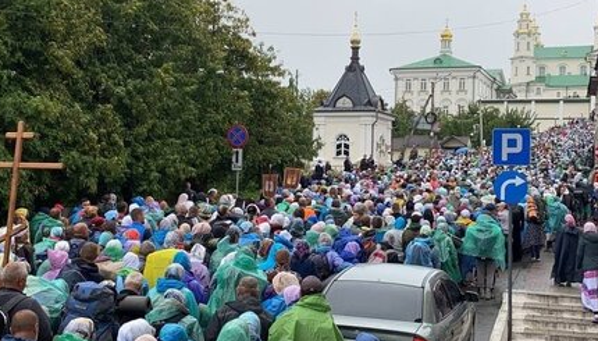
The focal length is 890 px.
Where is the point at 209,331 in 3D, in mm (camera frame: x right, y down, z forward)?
(-873, 1572, 8664)

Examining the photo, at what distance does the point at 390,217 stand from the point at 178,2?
37.8ft

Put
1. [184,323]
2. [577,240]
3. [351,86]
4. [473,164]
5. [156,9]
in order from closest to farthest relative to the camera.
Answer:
[184,323] < [577,240] < [156,9] < [473,164] < [351,86]

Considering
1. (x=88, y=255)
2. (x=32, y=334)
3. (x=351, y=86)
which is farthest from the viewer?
(x=351, y=86)

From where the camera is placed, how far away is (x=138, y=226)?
47.0 ft

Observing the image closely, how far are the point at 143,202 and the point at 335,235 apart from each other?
5.22 meters

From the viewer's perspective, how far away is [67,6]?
19286mm

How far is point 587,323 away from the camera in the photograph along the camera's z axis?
1400 cm

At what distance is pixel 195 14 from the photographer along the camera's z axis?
2659 cm

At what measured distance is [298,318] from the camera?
7.69 meters

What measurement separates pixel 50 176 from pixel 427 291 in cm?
1313

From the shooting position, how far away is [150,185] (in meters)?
24.6

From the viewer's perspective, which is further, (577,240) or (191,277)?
(577,240)

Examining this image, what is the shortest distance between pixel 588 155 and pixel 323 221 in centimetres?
3920

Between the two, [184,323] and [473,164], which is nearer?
[184,323]

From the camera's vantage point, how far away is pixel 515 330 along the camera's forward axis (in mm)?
13879

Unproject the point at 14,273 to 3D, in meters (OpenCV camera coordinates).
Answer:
(-2.42, 0.88, 7.62)

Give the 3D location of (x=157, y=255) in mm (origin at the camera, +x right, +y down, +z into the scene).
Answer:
(-1711, 1029, 10800)

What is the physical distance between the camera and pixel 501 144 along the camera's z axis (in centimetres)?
1266

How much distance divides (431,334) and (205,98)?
794 inches

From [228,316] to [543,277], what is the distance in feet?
36.2

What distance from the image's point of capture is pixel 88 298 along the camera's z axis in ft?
27.2

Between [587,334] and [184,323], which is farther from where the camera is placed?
[587,334]
